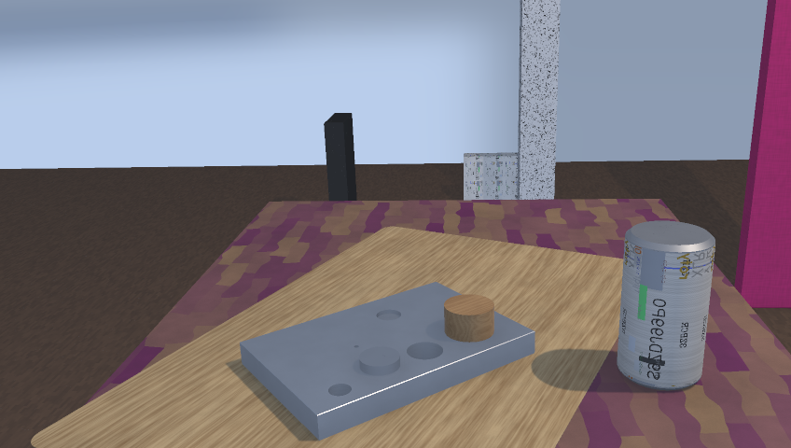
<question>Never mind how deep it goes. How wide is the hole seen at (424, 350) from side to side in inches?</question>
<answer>1.2 inches.</answer>
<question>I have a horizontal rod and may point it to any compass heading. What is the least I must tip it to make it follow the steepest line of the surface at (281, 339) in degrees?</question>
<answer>0°.</answer>
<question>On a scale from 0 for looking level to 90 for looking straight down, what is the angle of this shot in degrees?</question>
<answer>18°.</answer>
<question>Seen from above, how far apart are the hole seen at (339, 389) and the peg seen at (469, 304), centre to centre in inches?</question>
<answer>5.5 inches.</answer>
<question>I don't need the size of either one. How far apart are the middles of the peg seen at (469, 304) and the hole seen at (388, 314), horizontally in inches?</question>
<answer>3.2 inches.</answer>
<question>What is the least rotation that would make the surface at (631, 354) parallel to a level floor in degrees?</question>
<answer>90°.</answer>
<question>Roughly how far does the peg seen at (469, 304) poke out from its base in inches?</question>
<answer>1.0 inches.</answer>
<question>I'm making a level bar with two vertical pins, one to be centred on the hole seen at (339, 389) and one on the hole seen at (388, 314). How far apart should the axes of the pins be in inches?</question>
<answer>5.3 inches.</answer>
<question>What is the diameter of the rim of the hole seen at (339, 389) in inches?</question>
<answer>0.7 inches.</answer>
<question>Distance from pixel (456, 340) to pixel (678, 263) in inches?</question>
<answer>7.5 inches.</answer>
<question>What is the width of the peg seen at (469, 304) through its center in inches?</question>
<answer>1.7 inches.</answer>
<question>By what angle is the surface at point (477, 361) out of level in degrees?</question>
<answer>90°.</answer>
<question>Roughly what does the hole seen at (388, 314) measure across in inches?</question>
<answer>0.9 inches.</answer>
